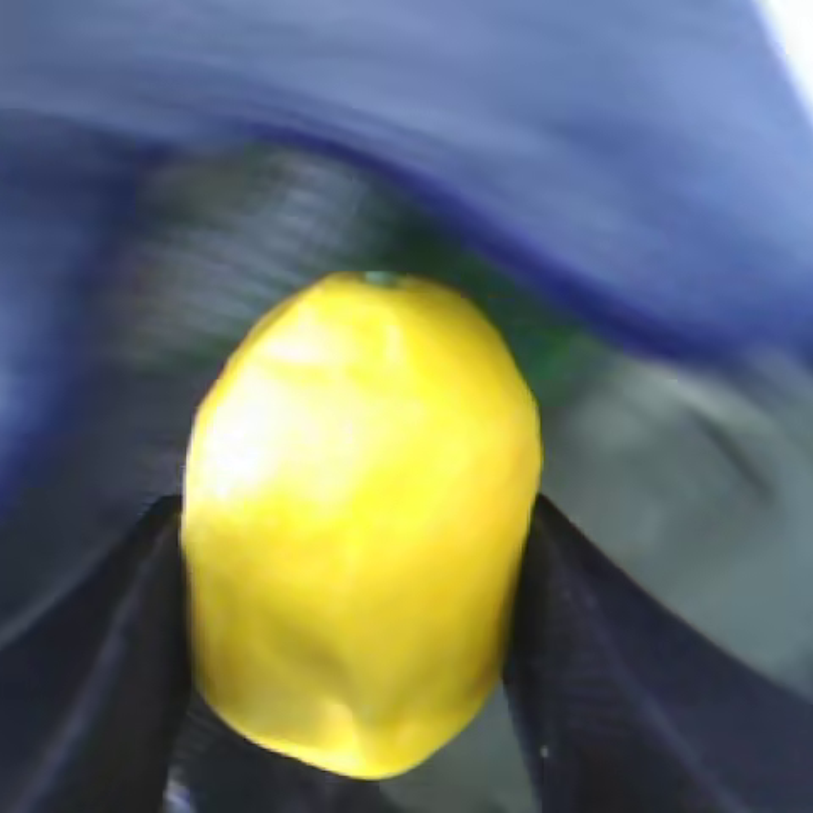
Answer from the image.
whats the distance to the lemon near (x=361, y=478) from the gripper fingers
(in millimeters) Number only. 32
